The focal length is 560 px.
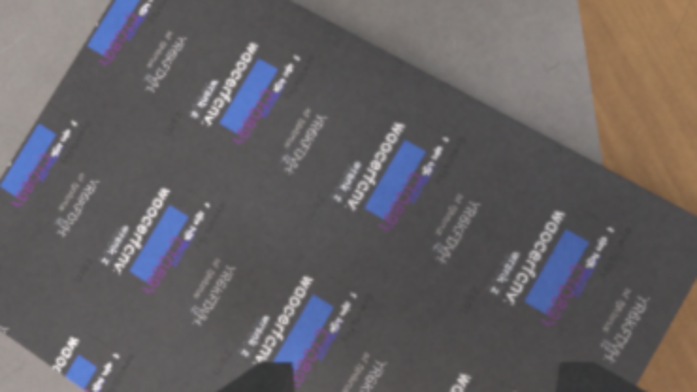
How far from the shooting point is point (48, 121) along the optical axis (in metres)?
0.192

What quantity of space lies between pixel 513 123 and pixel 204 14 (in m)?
0.105

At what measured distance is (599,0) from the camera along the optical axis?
178 mm

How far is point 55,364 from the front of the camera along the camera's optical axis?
0.587 feet

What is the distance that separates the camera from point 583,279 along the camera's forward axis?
15.4 cm

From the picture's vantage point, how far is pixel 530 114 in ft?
0.573

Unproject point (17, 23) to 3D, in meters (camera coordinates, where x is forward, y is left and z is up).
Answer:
(0.213, 0.118, 0.062)

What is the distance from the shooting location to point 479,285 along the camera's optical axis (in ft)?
0.522

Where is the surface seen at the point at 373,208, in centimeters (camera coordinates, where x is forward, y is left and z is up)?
(16.8, -0.8, -0.4)

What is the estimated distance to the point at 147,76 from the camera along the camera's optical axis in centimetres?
18.8

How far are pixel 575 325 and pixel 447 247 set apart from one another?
4.2 centimetres

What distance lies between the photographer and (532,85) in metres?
0.176

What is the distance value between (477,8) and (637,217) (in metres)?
0.083
